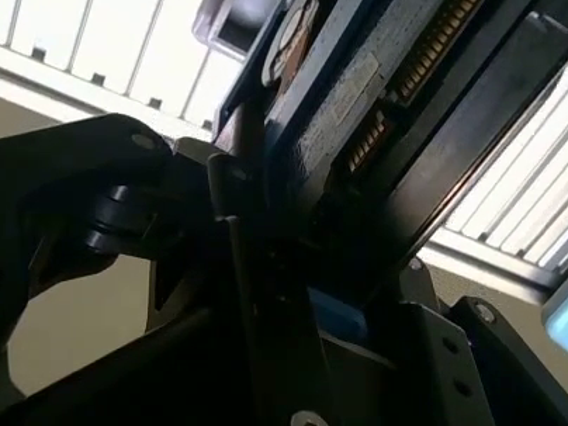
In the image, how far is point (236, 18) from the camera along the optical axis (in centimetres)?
33.8

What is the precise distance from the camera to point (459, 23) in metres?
0.091

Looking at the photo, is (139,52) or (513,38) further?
(139,52)

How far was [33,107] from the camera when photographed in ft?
1.218

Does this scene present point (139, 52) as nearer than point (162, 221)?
No

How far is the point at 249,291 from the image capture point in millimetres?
81

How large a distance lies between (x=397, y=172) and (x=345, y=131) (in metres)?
0.013

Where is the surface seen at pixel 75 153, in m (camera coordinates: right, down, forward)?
(-0.035, -0.010, 0.091)

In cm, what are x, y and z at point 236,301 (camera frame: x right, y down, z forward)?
(-0.7, 1.3, 7.9)

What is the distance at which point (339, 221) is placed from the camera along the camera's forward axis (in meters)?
0.107

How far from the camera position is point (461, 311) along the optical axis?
0.380ft

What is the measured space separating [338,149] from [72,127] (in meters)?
0.049

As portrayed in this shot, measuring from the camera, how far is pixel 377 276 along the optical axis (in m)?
0.107

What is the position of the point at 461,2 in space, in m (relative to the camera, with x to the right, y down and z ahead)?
(0.029, -0.035, 0.091)

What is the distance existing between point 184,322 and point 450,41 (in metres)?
0.063

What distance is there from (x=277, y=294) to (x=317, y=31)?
0.081 m

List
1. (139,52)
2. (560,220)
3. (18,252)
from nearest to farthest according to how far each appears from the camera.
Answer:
(18,252)
(139,52)
(560,220)

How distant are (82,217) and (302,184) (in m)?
0.043

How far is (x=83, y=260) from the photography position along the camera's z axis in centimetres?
9.7

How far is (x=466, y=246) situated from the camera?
1.492 feet

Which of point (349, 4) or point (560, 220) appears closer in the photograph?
point (349, 4)

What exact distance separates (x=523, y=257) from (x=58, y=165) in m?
0.445

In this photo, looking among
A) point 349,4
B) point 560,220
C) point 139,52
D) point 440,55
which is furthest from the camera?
point 560,220
